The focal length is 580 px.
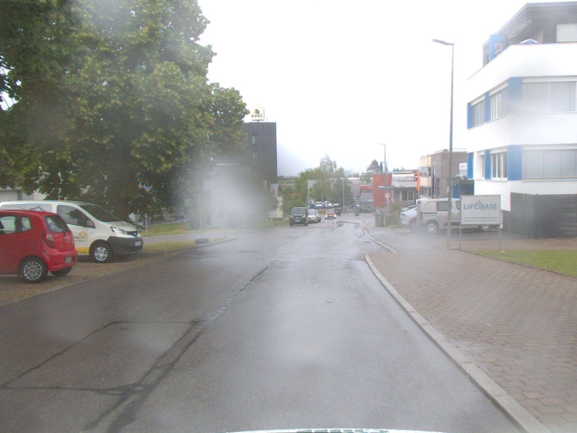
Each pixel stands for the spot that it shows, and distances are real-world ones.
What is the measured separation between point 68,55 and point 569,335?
9.42 meters

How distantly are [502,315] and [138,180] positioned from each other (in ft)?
57.8

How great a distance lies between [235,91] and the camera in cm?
2166

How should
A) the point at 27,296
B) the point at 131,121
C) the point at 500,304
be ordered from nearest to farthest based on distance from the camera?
the point at 500,304 → the point at 27,296 → the point at 131,121

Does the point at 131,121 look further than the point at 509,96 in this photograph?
No

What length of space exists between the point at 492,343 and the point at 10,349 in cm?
541

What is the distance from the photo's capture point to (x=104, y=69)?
17366mm

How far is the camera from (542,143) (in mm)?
28724

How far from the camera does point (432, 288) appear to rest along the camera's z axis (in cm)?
1109

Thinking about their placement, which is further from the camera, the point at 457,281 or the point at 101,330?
the point at 457,281

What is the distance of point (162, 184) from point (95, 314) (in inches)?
534

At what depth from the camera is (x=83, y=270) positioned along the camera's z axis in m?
15.8

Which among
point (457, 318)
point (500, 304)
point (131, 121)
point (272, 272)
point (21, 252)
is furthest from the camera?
point (131, 121)

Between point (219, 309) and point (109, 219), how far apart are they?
34.1 ft

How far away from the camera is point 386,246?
80.5 feet

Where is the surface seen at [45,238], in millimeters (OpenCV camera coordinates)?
(-5224, 451, 12792)

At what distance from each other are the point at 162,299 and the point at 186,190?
10582 mm

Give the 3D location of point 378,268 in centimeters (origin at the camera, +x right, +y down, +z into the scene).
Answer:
(242, 132, 1549)

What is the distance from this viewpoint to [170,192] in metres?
20.9

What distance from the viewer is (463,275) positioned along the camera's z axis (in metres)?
12.8

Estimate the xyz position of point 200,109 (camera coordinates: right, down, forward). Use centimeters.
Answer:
(-308, -359, 2055)

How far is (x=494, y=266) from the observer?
45.9 feet

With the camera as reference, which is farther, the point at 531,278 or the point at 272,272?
the point at 272,272
